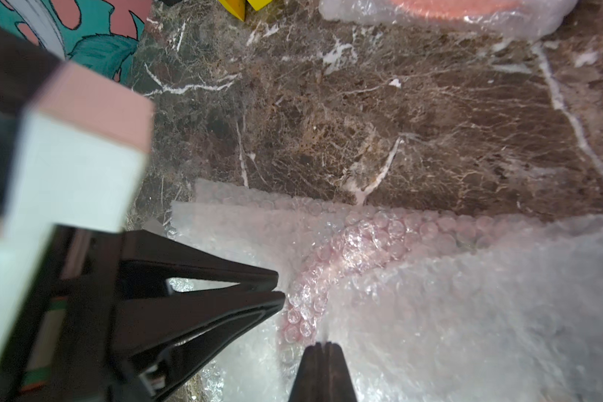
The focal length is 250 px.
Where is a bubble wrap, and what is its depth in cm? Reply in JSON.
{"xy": [519, 13], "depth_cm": 12.9}
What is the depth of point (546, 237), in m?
0.13
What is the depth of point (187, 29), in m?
0.34
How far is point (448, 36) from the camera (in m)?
0.17
